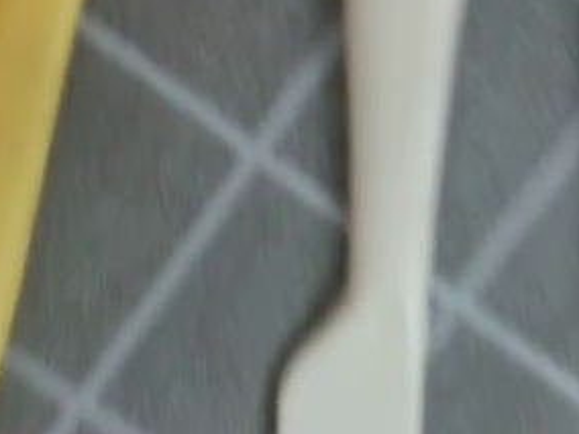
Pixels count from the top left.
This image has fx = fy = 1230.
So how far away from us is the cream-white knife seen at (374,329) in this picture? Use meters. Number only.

0.193

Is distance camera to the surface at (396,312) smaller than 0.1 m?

No

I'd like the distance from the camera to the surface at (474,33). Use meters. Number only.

0.191

